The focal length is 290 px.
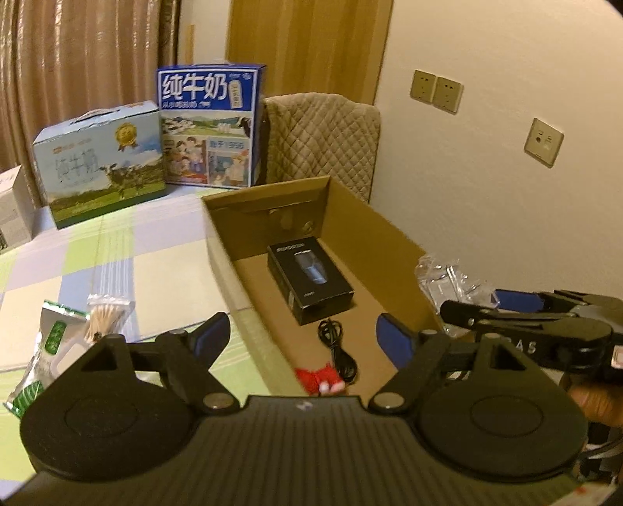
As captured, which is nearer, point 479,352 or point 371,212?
point 479,352

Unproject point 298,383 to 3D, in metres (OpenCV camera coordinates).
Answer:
(-0.004, 0.096, 0.189)

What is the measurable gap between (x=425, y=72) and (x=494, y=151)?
303mm

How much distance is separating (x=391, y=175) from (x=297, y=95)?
1.339ft

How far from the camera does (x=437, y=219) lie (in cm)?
79.8

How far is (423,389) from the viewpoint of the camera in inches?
2.52

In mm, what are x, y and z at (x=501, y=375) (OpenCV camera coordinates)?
(54, 35, 60)

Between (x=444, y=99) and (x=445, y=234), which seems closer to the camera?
(x=444, y=99)

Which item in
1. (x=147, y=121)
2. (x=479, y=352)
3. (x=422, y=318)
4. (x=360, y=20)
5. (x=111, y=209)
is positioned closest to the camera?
(x=479, y=352)

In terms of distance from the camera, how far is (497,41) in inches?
17.73

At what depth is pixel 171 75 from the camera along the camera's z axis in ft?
1.563

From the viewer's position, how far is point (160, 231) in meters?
0.506

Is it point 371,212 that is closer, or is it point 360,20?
point 371,212

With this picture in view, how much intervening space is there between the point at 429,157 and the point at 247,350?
0.717 m

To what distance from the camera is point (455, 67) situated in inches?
23.01

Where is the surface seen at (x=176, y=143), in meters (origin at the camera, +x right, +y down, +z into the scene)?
(-0.281, -0.231, 0.572)

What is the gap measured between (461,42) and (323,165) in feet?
1.802

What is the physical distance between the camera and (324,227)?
1.710 feet

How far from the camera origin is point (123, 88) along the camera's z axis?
103.4 centimetres

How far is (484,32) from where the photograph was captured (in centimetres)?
46.7

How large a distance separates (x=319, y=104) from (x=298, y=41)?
18.7 cm

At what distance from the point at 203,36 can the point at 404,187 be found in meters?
0.785

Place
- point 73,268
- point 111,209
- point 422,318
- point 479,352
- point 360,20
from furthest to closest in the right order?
1. point 360,20
2. point 111,209
3. point 73,268
4. point 422,318
5. point 479,352
